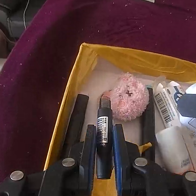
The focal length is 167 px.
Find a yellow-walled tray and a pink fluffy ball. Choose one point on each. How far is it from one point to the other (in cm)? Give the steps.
Yellow-walled tray: at (129, 56), depth ≈ 19.1 cm
Pink fluffy ball: at (129, 100), depth ≈ 16.3 cm
Difference in the image plane ≈ 4.9 cm
Depth difference = 19.1 − 16.3 = 2.8 cm
Straight-line distance = √(difference in the image plane² + depth difference²) = √(4.9² + 2.8²) = 5.6 cm
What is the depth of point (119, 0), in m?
0.347
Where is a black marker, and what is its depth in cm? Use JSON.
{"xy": [103, 135], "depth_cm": 11.0}
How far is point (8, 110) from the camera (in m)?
0.162
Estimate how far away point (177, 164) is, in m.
0.133
